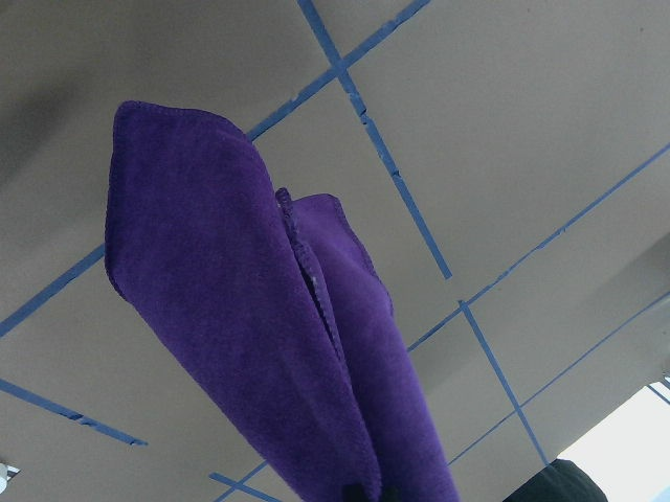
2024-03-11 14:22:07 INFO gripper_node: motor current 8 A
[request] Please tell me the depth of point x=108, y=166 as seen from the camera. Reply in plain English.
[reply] It's 36.4 centimetres away.
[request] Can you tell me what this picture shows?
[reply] A folded purple cloth, possibly a towel, hangs in front of a pale surface marked with blue lines.
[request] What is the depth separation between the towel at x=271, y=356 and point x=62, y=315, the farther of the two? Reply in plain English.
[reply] Depth difference is 23.6 centimetres.
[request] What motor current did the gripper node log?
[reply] The gripper node logged a motor current of 8 A.
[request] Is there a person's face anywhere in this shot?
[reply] No, there is no face in view.
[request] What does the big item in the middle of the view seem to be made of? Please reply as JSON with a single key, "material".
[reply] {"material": "soft fabric"}
